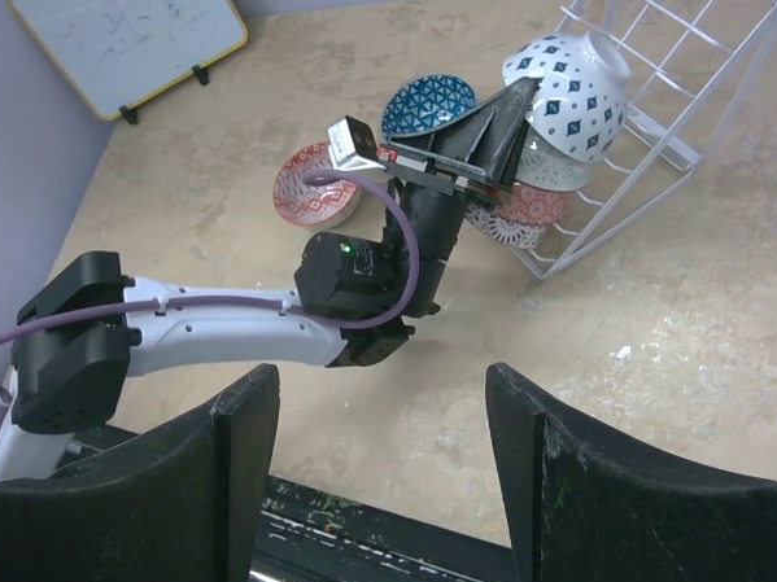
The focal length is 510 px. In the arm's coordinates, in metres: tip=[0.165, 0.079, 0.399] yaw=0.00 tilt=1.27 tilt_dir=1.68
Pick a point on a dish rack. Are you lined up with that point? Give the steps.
Dish rack: at (663, 141)
Going straight down, the gripper lands at: (520, 465)
Offset right in the image ≈ 0.158 m
Offset up in the image ≈ 0.258 m
Image right, in the arm's axes = (cos(yaw), sin(yaw)) = (cos(0.00), sin(0.00)) = (1.000, 0.000)
Image up, in the arm's axes = (-sin(yaw), cos(yaw)) = (0.000, 1.000)
Move = offset right × image right + offset up × image up = 0.158 × (1.000, 0.000) + 0.258 × (0.000, 1.000) = (0.158, 0.258) m
Goal = tip + move = (0.165, 0.079) + (0.158, 0.258) = (0.323, 0.337) m
Distance to move = √(0.158² + 0.258²) = 0.303 m
Lined up (within 0.02 m)? 0.303 ≥ 0.02, so no
